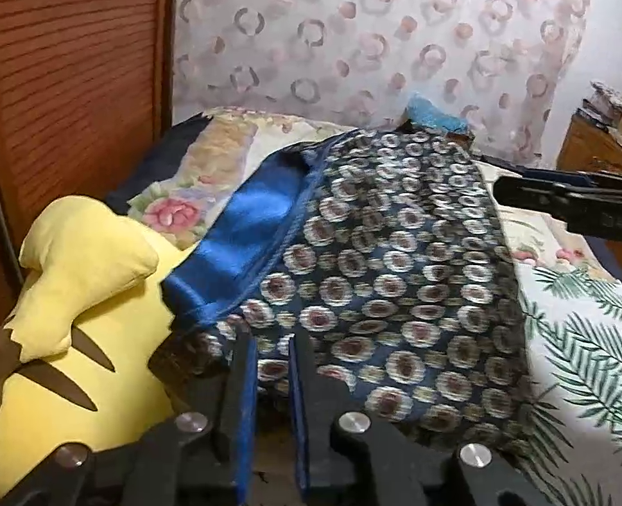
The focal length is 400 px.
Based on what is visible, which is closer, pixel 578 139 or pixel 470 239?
pixel 470 239

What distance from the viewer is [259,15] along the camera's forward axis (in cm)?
168.7

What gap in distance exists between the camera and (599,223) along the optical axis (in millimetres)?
165

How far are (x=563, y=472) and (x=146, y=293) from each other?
0.418m

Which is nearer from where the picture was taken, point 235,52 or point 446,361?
point 446,361

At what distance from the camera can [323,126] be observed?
53.25 inches

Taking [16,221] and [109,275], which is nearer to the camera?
[109,275]

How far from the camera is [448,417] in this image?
5.34 inches

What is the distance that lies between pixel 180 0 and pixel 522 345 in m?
2.099

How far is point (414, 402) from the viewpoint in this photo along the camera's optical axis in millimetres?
136

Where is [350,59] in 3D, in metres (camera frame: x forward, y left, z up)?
(1.810, -0.213, 0.965)

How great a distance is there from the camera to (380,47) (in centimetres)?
176.9

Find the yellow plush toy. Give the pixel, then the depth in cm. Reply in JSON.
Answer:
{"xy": [54, 330], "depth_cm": 28.0}

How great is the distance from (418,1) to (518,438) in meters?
2.027

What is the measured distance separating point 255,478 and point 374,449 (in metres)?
0.138

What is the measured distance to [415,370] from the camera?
0.481ft

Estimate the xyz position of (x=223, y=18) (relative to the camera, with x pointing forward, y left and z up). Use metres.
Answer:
(1.695, 0.417, 1.172)

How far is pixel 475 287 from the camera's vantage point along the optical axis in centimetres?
18.6
